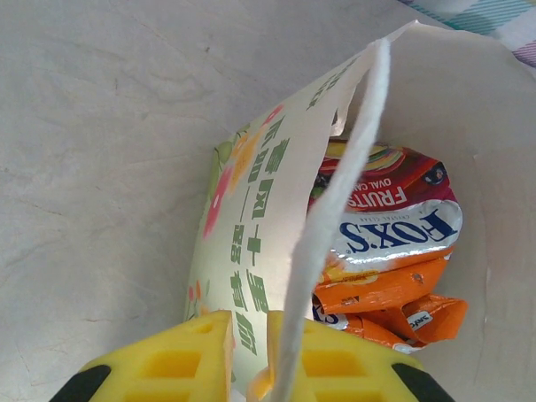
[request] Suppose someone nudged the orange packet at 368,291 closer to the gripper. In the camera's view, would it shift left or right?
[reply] left
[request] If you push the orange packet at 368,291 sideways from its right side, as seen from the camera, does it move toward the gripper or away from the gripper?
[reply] toward the gripper
